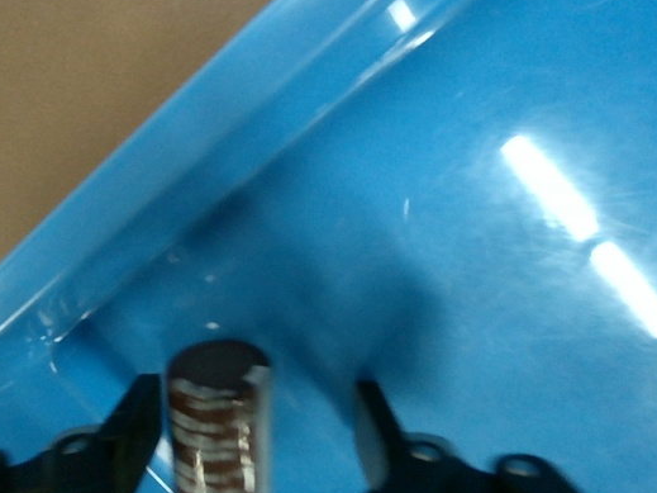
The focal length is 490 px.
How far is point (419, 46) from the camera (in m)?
0.12
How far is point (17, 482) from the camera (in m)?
0.11
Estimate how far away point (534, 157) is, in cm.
12.2
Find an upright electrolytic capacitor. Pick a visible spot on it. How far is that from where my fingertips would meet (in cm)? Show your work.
Where the fingertips would meet: at (256, 415), depth ≈ 16.4 cm
Upright electrolytic capacitor: at (219, 448), depth ≈ 12.8 cm
Ahead = object depth - fingertip depth = 12.8 - 16.4 = -3.6 cm
Right of the fingertips ≈ -0.7 cm
Down from the fingertips ≈ -0.5 cm
Straight-line distance = √(ahead² + right² + down²) = √((-3.6)² + (-0.7)² + (-0.5)²) = 3.7 cm
